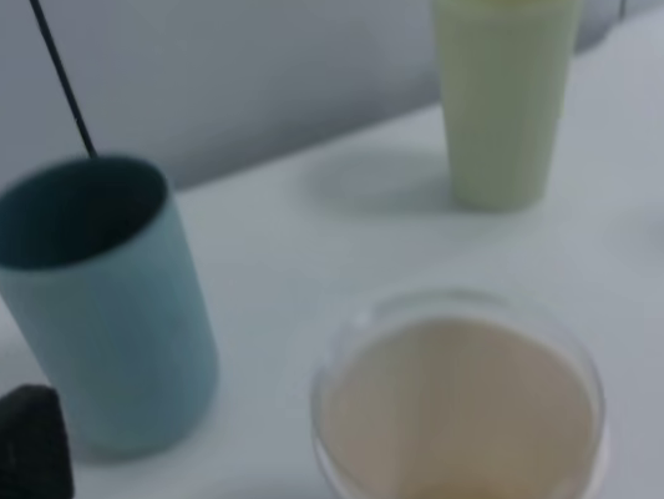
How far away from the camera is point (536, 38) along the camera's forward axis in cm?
34.9

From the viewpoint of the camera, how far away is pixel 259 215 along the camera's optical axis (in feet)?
1.40

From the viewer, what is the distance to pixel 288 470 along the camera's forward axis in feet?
0.93

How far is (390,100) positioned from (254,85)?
0.10m

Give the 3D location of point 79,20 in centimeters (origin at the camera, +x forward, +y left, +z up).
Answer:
(41.5, 13.7, 12.4)

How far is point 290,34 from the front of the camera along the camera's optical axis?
471mm

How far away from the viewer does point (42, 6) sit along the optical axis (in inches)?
15.97

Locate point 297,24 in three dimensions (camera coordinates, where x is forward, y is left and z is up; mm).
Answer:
(469, 21, 138)

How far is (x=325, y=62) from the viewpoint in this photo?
490mm

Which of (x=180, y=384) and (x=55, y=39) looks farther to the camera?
(x=55, y=39)

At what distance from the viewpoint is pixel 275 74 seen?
1.571 feet

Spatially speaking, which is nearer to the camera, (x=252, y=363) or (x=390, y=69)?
(x=252, y=363)

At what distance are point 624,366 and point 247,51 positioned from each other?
0.28 m

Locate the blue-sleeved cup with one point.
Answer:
(461, 438)

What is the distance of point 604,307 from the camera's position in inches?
13.57

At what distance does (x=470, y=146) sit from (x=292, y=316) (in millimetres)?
129

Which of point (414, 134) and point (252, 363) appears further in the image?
point (414, 134)

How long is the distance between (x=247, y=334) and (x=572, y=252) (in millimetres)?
167
